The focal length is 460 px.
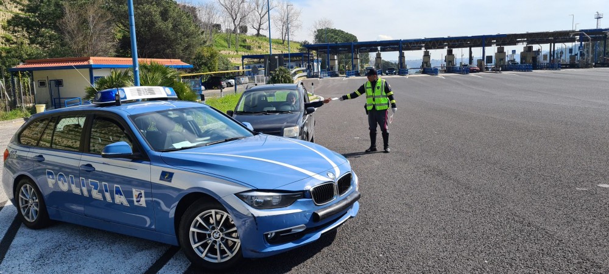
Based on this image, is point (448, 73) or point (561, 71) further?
point (448, 73)

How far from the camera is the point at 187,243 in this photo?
4.07 metres

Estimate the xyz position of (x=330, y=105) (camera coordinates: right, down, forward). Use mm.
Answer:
(1383, -1670, 24188)

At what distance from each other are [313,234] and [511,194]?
3329 mm

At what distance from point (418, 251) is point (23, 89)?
118 feet

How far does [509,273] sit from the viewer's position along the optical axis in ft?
12.4

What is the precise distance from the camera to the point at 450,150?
9.46 meters

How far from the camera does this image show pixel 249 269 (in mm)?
4078

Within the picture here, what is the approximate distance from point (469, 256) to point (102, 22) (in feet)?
155

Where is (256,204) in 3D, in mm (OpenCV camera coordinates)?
(-392, 557, 3801)

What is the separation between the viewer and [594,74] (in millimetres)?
40562

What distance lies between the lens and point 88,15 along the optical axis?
142ft

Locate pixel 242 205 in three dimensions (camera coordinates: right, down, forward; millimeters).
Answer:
(-505, 560, 3783)

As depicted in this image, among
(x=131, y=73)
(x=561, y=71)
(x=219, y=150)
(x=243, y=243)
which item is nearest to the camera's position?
(x=243, y=243)

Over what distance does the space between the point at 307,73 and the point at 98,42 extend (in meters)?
35.0

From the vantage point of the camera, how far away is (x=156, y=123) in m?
4.91

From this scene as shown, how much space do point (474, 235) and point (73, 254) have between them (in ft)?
13.2

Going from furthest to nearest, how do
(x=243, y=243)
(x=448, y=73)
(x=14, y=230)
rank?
(x=448, y=73)
(x=14, y=230)
(x=243, y=243)

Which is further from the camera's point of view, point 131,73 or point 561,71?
point 561,71

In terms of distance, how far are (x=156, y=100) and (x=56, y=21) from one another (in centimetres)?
4879

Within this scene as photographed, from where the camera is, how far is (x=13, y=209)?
252 inches

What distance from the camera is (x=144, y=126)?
15.7 ft

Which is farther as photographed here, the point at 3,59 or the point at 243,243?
the point at 3,59
